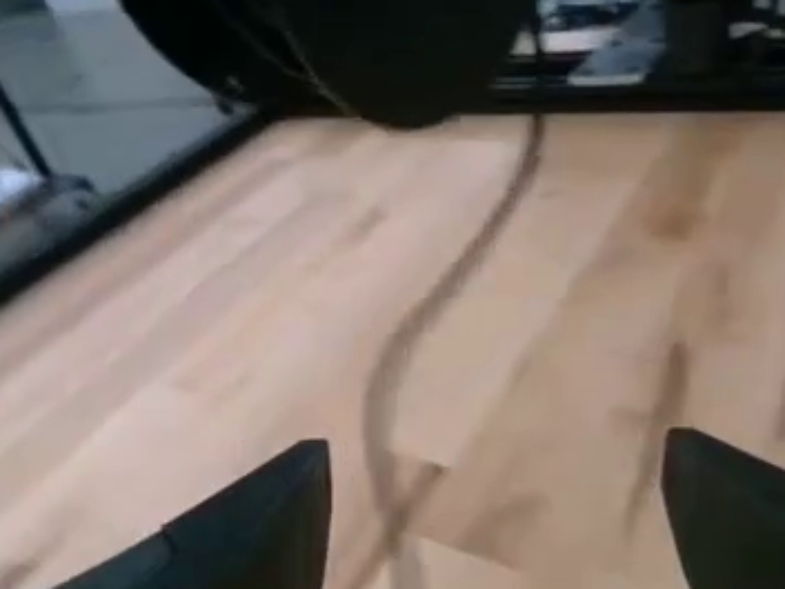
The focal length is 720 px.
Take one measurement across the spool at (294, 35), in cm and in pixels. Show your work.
Actual size ~ 5.7 cm
Opposite edges: (145, 35), (514, 35)
Apparent size = 514 - 145 = 369 px
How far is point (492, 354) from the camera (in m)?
0.32
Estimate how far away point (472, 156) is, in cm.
49.1
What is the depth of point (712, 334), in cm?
29.3
